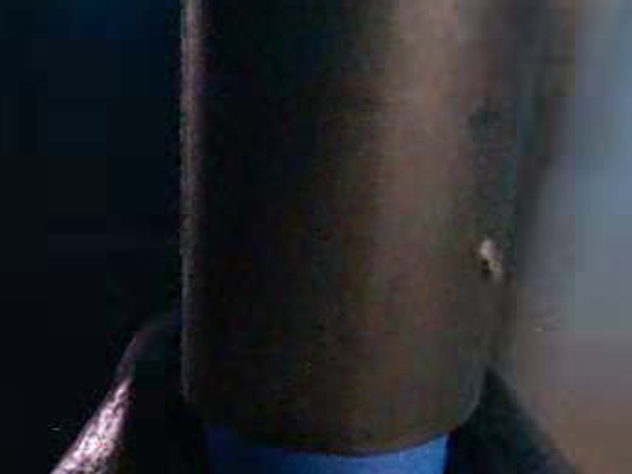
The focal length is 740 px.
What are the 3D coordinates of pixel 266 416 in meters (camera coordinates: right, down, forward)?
(-0.004, 0.014, 0.058)

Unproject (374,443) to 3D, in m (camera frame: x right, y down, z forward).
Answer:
(0.005, 0.016, 0.058)

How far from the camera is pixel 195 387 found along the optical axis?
62 millimetres

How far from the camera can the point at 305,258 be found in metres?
0.055

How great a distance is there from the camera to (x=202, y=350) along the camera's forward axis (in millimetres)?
60

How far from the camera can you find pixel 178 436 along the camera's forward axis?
2.46 inches

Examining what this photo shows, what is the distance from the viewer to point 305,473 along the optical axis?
5.8 cm

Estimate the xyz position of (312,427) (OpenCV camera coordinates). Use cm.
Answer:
(0.0, 1.5, 5.7)

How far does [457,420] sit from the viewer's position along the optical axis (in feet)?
0.202

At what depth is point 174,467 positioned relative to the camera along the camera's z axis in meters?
0.060

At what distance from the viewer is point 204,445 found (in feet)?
0.204

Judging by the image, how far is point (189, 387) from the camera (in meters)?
0.063
